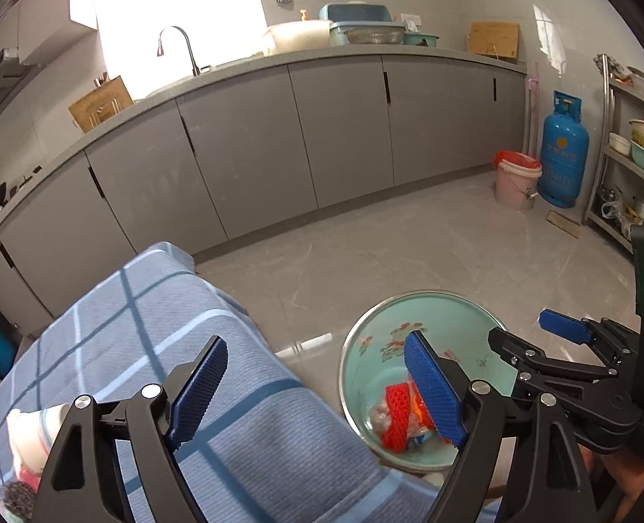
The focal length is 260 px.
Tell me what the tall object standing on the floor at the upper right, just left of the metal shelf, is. It is a blue gas cylinder.
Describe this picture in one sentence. Black gripper arms with blue pads reach over a blue checked cloth and a round basin holding a few items, in a kitchen with grey cabinets and a shiny tiled floor.
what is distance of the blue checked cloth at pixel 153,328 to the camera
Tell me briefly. Roughly 22.7 centimetres.
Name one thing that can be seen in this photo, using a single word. Faucet
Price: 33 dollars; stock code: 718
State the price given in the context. The price is 33 dollars.
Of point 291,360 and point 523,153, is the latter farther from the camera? Yep.
